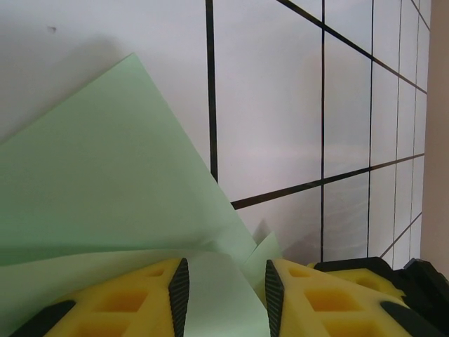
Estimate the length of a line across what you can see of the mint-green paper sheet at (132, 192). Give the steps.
Actual size ≈ 6.0 cm
Edges: (27, 260), (196, 152)
Size in the image = √((196 - 27)² + (260 - 152)²) = 201 px
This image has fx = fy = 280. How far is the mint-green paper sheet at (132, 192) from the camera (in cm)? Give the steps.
Depth = focal length · actual size / size in the image = 280 · 6.0 / 201 = 8.4 cm
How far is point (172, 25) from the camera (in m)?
0.10
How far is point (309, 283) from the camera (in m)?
0.07
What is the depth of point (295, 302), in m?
0.06
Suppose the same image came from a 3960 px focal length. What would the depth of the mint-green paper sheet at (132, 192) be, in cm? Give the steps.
Depth = focal length · actual size / size in the image = 3960 · 6.0 / 201 = 118.2 cm
